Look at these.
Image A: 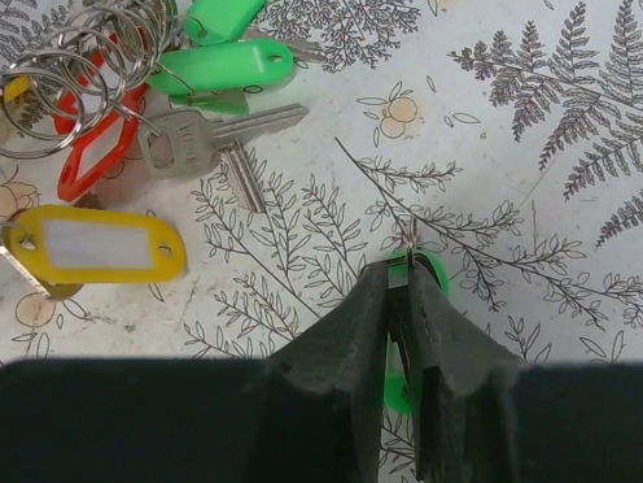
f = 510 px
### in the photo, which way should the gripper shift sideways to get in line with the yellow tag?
left

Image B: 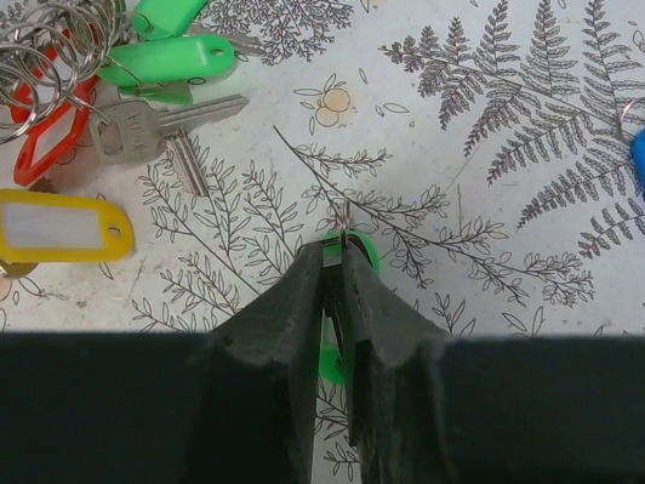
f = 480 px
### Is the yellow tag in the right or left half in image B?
left

